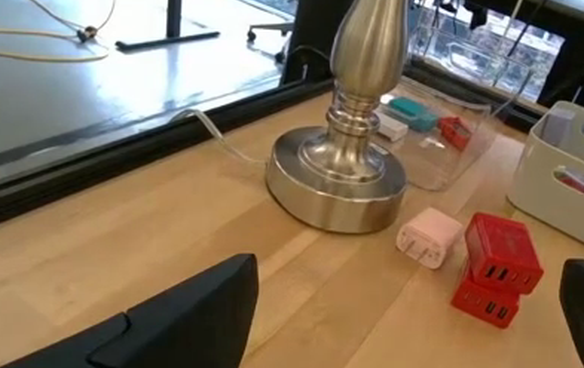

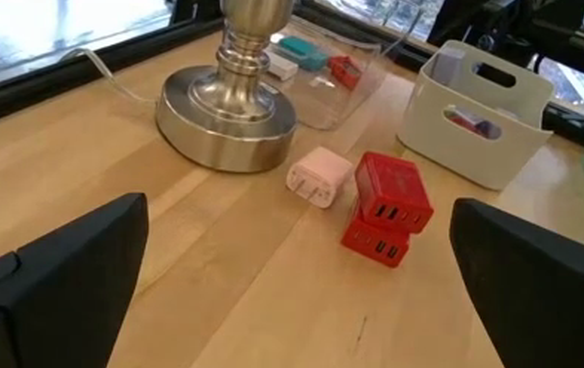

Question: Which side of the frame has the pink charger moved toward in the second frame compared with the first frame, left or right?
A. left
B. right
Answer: A

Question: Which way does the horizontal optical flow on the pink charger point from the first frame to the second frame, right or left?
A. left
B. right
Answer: A

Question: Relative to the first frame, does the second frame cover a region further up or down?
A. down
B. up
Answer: A

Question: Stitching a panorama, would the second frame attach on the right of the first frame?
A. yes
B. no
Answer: A

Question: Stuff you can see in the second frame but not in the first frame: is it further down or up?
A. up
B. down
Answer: B

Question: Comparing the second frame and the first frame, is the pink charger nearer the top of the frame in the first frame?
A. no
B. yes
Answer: A

